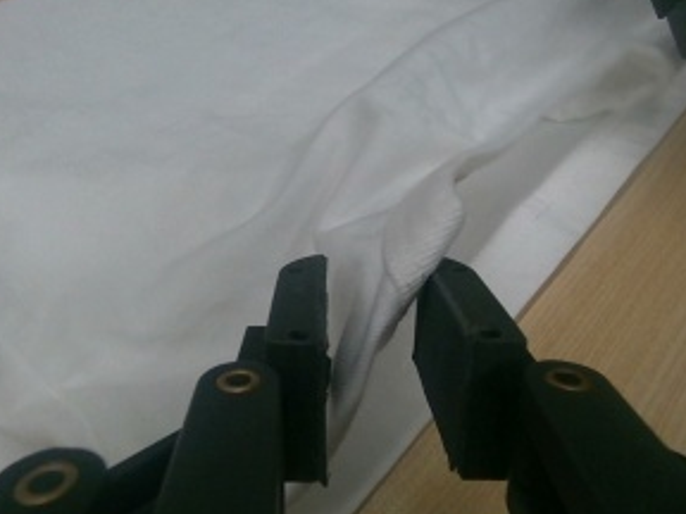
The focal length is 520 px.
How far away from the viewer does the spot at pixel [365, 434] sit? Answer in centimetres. 13 cm
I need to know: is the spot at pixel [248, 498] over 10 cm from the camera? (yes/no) No
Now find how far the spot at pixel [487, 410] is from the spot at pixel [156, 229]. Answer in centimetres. 12 cm
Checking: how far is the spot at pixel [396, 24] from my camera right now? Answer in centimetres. 22 cm
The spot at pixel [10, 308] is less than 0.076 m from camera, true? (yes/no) No
